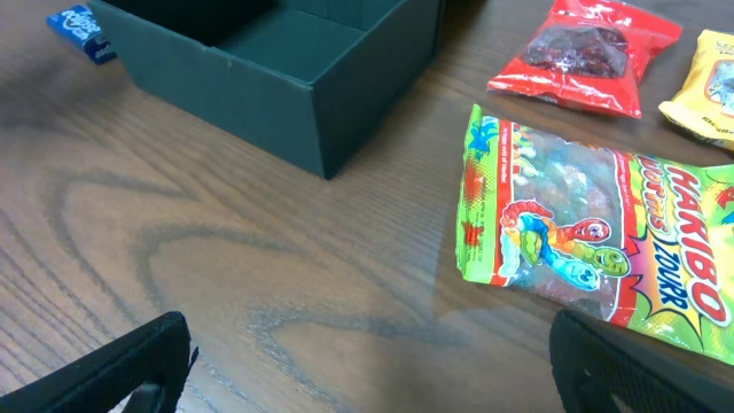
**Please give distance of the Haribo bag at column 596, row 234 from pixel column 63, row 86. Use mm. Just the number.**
434

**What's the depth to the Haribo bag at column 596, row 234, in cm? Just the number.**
21.0

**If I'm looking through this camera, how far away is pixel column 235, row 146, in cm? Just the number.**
28.2

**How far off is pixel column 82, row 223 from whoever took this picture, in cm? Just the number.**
24.4

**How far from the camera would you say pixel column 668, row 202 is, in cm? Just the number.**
22.7

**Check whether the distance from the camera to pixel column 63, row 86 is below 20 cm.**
Nope

